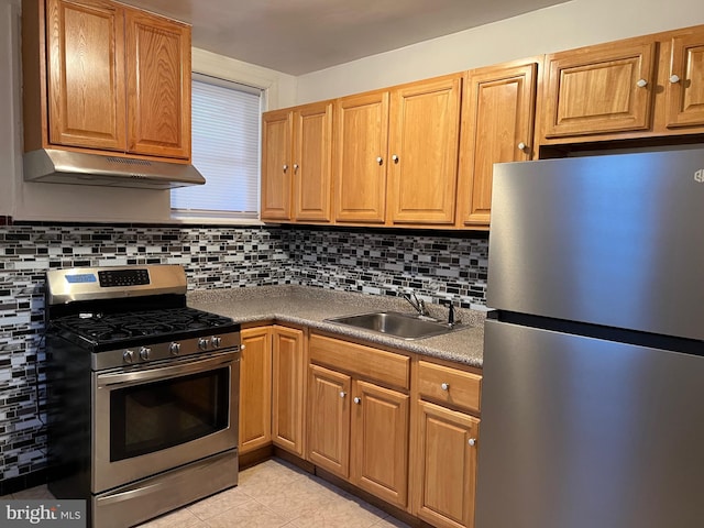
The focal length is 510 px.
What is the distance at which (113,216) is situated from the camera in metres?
2.78

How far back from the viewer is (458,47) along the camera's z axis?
277cm

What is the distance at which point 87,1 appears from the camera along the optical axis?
2309 millimetres

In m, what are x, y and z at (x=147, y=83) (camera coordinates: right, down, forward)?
(-1.02, -0.90, 2.53)

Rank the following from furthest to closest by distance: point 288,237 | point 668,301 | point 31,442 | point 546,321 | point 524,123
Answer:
point 288,237 > point 31,442 > point 524,123 > point 546,321 > point 668,301

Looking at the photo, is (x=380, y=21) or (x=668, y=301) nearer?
(x=668, y=301)

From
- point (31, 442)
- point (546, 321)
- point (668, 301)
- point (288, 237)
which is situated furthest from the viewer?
point (288, 237)

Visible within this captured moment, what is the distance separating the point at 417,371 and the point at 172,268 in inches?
61.3

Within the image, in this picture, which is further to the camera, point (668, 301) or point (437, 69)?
point (437, 69)

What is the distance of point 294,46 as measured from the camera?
3062 mm

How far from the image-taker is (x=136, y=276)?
9.12 feet

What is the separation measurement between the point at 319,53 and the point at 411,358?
2007mm

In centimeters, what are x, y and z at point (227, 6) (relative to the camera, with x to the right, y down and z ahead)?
(-61, -127, 249)

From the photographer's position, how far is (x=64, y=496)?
2.41 meters

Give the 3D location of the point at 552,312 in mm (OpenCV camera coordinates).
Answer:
(657, 160, 1662)

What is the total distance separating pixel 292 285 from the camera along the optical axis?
3.72 m

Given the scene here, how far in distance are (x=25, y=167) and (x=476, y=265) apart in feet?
7.53

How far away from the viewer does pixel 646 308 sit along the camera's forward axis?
146cm

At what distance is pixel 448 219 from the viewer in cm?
246

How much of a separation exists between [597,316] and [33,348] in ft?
8.54

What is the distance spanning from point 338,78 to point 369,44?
1.51ft

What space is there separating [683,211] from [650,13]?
1215 millimetres

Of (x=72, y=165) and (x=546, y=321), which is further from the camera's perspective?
(x=72, y=165)
